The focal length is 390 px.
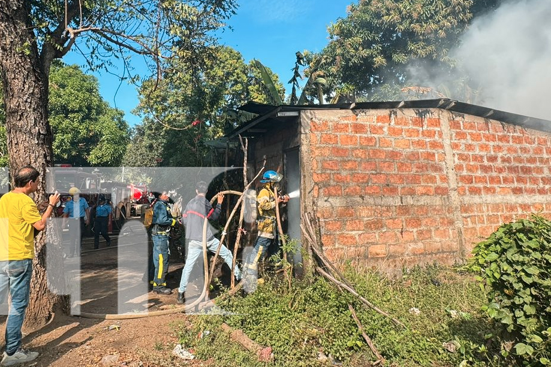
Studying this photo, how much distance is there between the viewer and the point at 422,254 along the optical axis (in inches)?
275

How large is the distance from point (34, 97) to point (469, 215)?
736 centimetres

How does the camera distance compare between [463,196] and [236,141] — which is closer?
[463,196]

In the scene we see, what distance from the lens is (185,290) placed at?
6044 millimetres

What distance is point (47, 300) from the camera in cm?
492

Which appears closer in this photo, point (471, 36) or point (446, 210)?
point (446, 210)

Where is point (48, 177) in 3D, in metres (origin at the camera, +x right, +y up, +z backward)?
(-2.93, 0.09, -4.90)

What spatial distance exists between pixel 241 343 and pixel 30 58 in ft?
14.1

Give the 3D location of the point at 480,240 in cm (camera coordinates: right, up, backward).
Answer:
(379, -101, -759)

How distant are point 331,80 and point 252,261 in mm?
12348

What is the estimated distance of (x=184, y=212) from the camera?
6.47m

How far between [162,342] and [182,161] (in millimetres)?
9435

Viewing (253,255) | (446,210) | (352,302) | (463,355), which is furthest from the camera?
(446,210)

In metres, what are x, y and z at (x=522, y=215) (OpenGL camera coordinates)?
(4.90, -0.58, -8.12)

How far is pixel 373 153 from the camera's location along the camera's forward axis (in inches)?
267

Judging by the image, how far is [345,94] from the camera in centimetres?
1634

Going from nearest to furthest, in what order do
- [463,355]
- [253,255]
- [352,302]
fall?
[463,355] → [352,302] → [253,255]

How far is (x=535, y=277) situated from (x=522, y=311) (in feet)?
0.86

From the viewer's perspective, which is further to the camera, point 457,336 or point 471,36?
point 471,36

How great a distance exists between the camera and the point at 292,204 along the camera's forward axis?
24.6 feet

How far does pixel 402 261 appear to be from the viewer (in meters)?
6.80

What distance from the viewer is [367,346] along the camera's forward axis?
14.6 ft

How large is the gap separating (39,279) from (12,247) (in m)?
1.19
